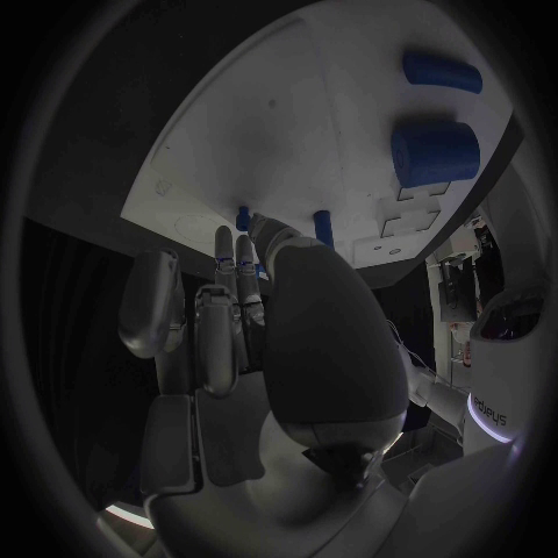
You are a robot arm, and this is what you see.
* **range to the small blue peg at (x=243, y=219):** 5 in
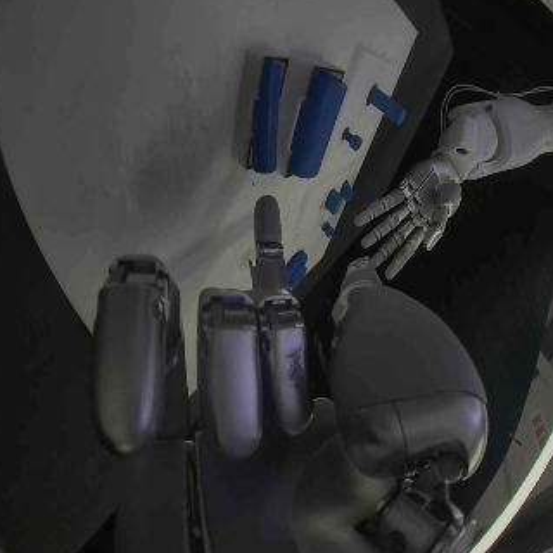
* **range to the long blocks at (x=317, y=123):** 6 in
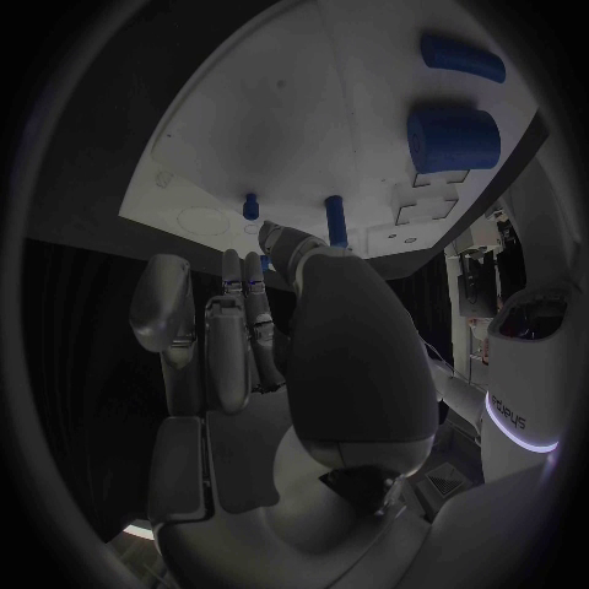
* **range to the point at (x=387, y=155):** 4 in
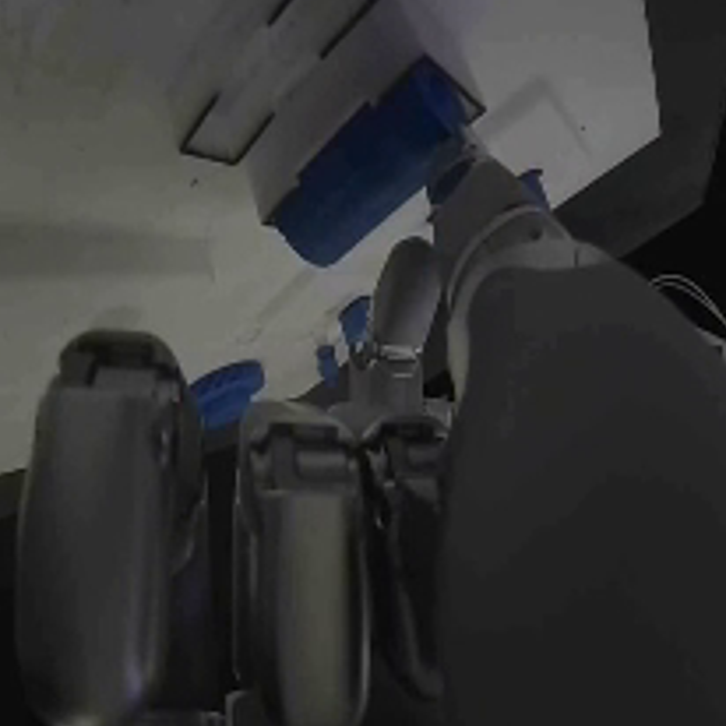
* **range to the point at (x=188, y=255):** 7 in
